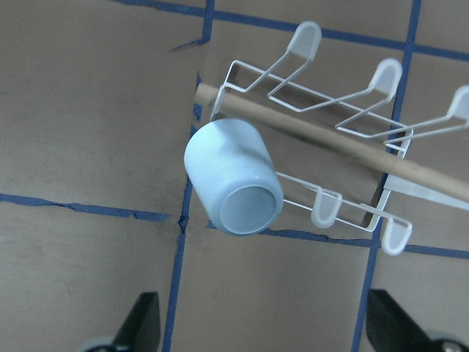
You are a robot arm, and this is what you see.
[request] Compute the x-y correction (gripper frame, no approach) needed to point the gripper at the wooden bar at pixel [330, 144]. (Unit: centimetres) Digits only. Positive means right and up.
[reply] [5.2, 7.4]
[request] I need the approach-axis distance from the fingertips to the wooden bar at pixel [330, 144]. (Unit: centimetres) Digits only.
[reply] 7.8
